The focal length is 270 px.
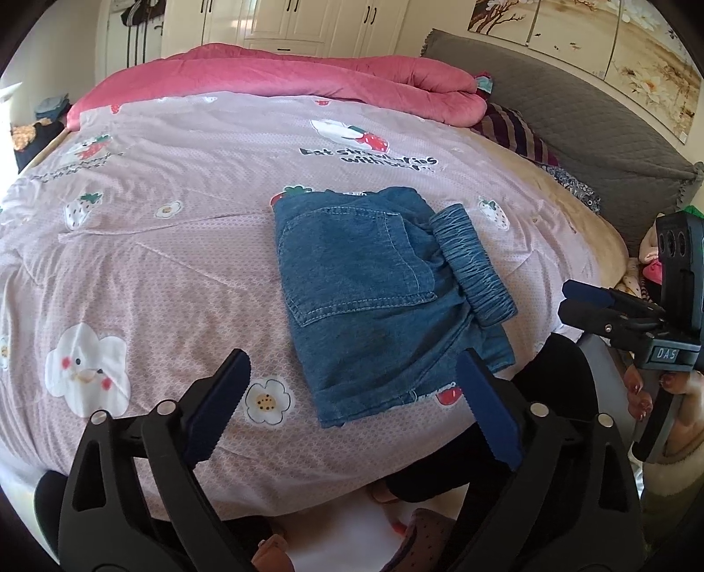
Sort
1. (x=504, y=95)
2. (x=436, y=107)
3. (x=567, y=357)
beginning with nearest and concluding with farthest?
(x=567, y=357), (x=436, y=107), (x=504, y=95)

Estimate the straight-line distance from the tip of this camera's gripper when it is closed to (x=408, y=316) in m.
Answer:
0.048

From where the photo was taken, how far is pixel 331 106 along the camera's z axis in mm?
582

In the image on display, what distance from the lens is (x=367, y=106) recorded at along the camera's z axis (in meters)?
0.651

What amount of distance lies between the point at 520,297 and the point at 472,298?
0.145 metres

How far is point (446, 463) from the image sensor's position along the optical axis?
325 mm

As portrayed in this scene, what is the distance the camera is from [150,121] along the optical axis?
15.53 inches

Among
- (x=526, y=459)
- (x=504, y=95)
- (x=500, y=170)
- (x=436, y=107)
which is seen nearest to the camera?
(x=526, y=459)

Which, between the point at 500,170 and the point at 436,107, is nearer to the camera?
the point at 500,170

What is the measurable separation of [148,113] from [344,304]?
68.8 cm

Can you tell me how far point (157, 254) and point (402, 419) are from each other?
0.256 metres

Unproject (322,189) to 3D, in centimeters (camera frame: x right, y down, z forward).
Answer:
(-3.7, -11.7, 33.3)

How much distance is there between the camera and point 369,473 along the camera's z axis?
0.581 ft

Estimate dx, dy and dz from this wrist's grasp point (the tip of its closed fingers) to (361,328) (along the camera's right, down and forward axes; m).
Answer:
(0.006, -0.008, 0.026)

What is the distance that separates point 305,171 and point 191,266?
21.6 centimetres

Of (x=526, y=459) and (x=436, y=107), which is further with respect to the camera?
(x=436, y=107)

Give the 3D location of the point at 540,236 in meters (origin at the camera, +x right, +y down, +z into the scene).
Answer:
(0.323, -0.076, 0.378)

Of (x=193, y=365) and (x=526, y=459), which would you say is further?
(x=193, y=365)

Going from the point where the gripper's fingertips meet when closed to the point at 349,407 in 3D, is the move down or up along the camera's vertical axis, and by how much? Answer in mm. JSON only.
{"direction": "down", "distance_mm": 34}

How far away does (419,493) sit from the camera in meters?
0.360

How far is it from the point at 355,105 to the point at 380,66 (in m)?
0.555

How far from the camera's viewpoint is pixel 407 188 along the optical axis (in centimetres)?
30.0

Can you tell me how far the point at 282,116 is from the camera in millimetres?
483

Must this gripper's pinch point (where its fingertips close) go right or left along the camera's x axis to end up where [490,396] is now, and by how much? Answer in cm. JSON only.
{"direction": "right", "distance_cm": 4.8}

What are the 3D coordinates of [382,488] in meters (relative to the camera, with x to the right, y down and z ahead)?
(0.064, 0.428, 0.437)

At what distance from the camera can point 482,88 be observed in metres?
1.212

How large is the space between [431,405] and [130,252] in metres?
0.309
